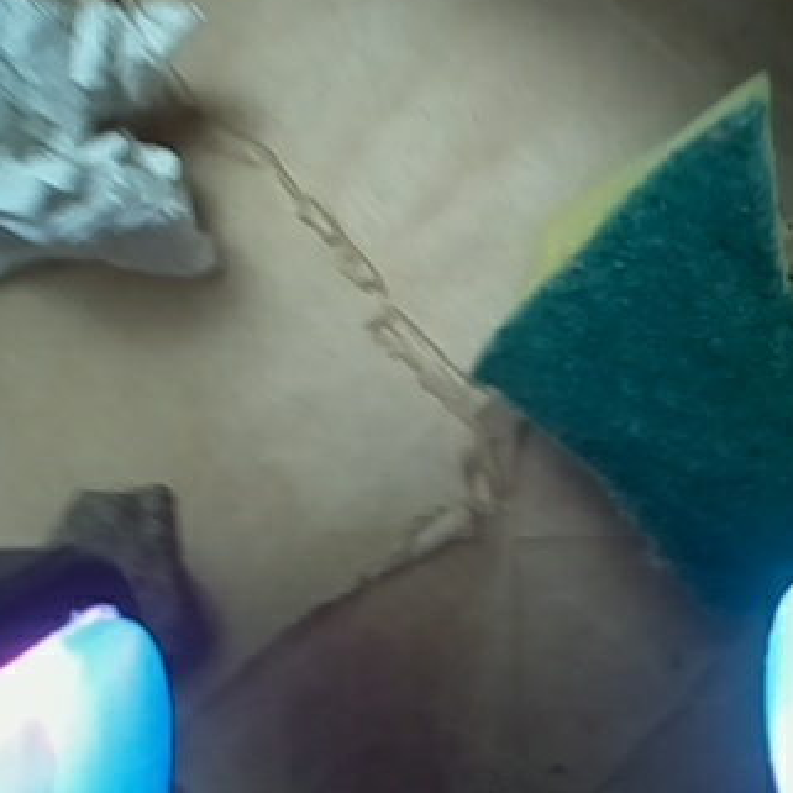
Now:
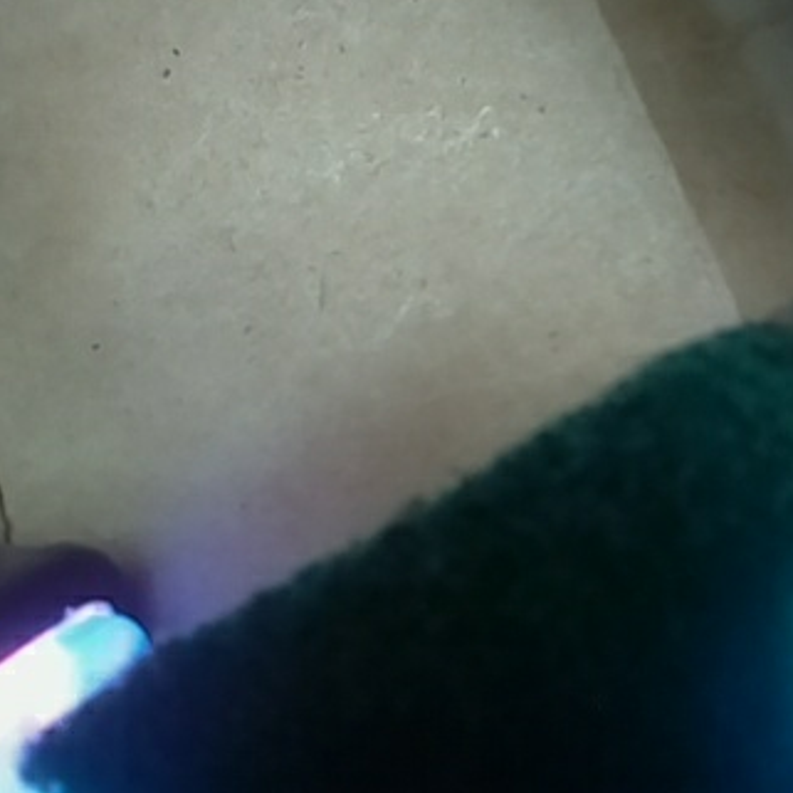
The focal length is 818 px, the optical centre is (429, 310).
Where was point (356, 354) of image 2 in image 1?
[502, 135]
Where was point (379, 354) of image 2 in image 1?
[512, 131]
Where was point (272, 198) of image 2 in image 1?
[434, 86]
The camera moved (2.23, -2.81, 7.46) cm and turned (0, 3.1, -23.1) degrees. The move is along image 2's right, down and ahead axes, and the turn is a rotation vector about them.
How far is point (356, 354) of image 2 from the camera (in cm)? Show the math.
Same point in image 1: (502, 135)
Lens distortion: small
Corrected for the turn = (502, 135) rotated by (0, -3.1, 23.1) degrees = (521, 170)
Parallax in y = 170 - 354 = -184 px
Pixels from centre = 170 - 310 = -140 px
Depth = (focal length * move down - pixels from centre * move ahead) / parallax = (818 * (-2.81) - (-140) * 7.46) / (-184) = (-2298.58 - (-1044.4)) / (-184) = -1254.18 / (-184) = 6.8 cm
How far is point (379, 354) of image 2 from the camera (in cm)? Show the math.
Same point in image 1: (512, 131)
Lens distortion: small
Corrected for the turn = (512, 131) rotated by (0, -3.1, 23.1) degrees = (532, 170)
Parallax in y = 170 - 354 = -184 px
Pixels from centre = 170 - 310 = -140 px
Depth = (focal length * move down - pixels from centre * move ahead) / parallax = (818 * (-2.81) - (-140) * 7.46) / (-184) = (-2298.58 - (-1044.4)) / (-184) = -1254.18 / (-184) = 6.8 cm
